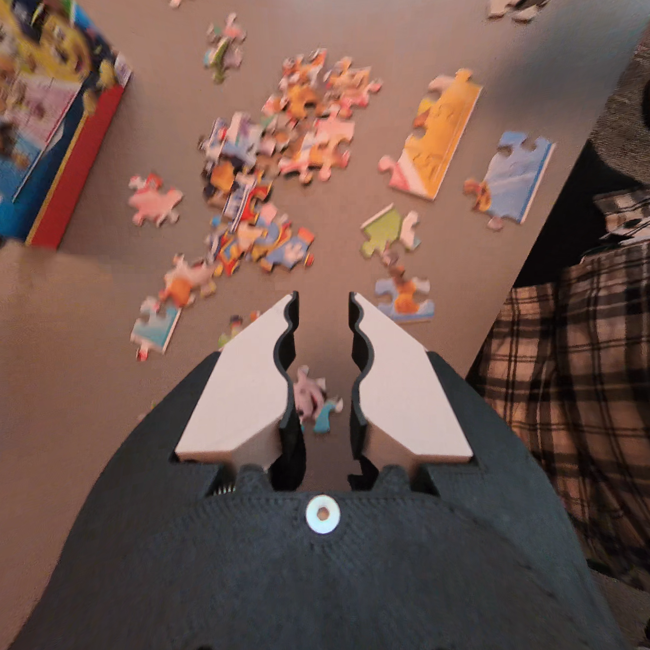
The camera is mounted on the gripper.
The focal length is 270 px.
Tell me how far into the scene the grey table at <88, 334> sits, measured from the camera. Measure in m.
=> Depth: 0.235 meters.
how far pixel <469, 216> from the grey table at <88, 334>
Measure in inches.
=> Looks like 13.0 inches.
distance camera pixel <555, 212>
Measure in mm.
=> Roughly 320 millimeters.
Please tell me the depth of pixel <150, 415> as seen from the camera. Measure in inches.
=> The camera is 2.8 inches from pixel <150, 415>.
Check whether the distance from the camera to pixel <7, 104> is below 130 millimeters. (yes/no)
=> no
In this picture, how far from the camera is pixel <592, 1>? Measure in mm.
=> About 213 millimeters from the camera.
